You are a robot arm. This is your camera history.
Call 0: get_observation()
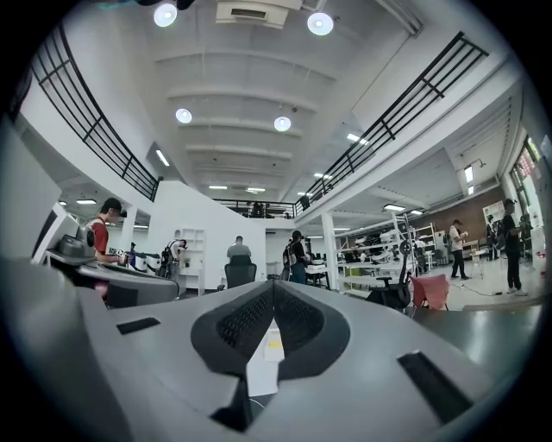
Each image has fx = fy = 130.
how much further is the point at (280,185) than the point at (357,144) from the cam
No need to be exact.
535 centimeters
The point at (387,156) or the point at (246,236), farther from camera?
the point at (246,236)
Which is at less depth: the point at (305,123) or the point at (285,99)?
the point at (285,99)
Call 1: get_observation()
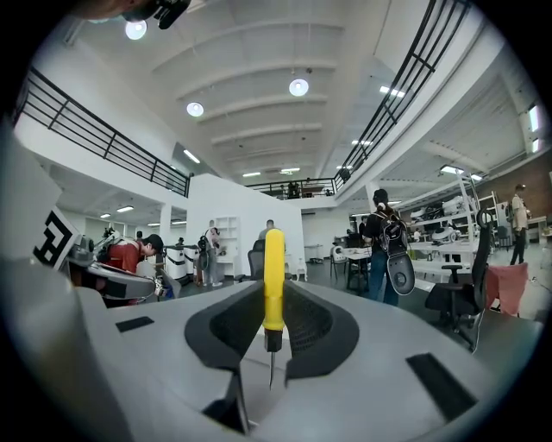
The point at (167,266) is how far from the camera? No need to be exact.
253 centimeters
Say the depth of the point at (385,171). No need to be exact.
216 centimeters
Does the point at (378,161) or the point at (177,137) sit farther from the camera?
the point at (177,137)
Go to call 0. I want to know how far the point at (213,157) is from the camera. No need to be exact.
568 centimeters
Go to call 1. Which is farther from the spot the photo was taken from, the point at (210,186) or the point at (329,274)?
the point at (210,186)
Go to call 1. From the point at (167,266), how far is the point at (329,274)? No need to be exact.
417 centimeters
